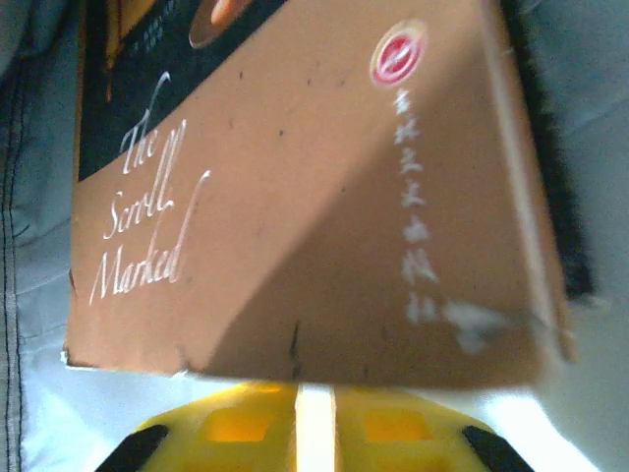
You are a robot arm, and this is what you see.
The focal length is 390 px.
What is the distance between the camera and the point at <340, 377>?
~6.9 centimetres

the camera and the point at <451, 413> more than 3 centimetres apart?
yep

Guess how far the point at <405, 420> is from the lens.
~7.1 centimetres

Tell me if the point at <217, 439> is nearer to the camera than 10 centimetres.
yep

